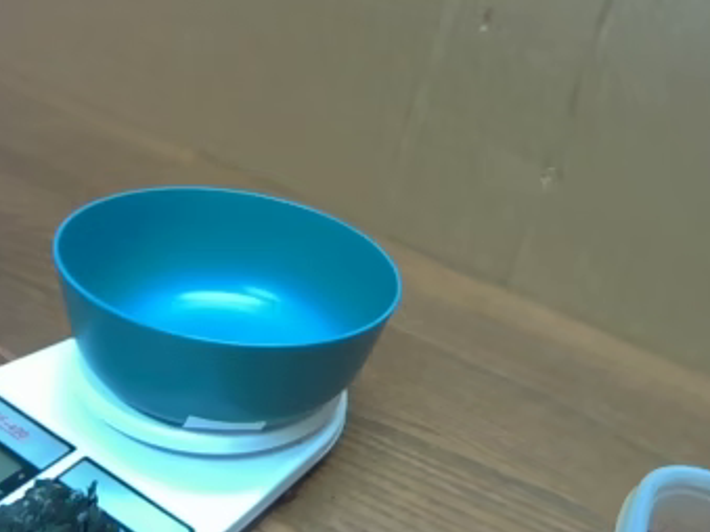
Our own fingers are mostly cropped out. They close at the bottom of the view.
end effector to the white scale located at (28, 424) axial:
181mm.
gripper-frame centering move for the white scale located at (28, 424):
189mm left, then 122mm down.
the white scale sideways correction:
189mm left.
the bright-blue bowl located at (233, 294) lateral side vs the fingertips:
Left.
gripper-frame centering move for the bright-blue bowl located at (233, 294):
124mm left, then 112mm down.
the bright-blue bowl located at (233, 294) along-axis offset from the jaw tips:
298mm.
